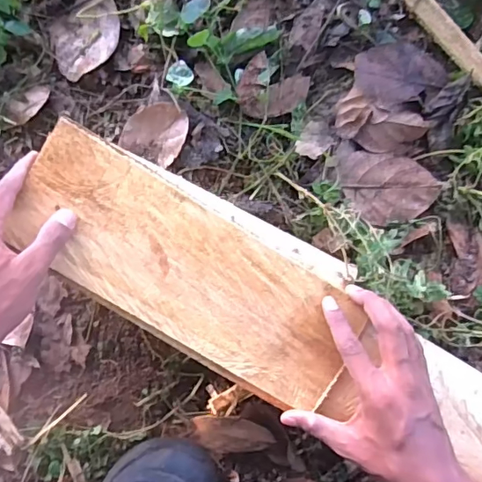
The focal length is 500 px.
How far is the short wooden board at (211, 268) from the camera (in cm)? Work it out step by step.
Edge pixels: (29, 173), (375, 352)
Real size ≈ 33.2 cm
Size in pixels = √((375 − 29)² + (352 − 173)²) = 390 px
Depth = focal length × real size ÷ size in pixels = 500 × 33.2 ÷ 390 = 42.6 cm
